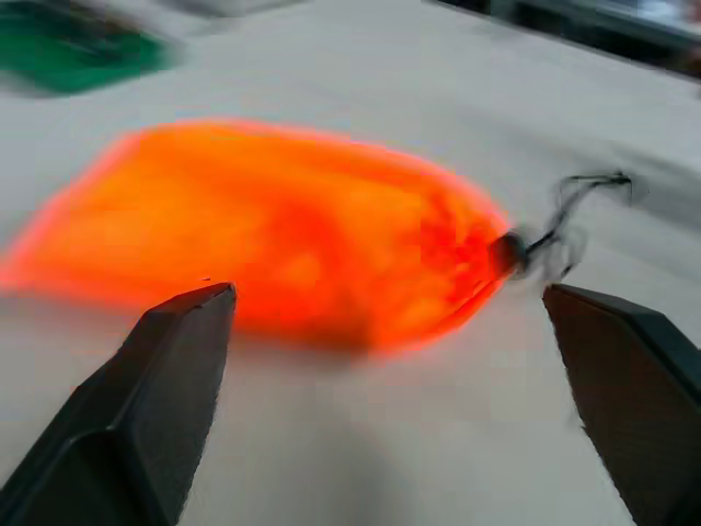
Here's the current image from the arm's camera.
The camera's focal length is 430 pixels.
The point at (x=633, y=305) is how far from the point at (x=381, y=464)? I need it in centimeters. Number only.
7.7

Checking: how far is the point at (x=84, y=24) from the point at (x=427, y=242)? I need it in centimeters. Number only.
29.2

How far does the camera sit from the point at (x=399, y=366)? I need it in centimeters. Number only.
14.8

Given 45 cm, is the point at (x=434, y=251) nearer the camera than that? Return a boolean.
true

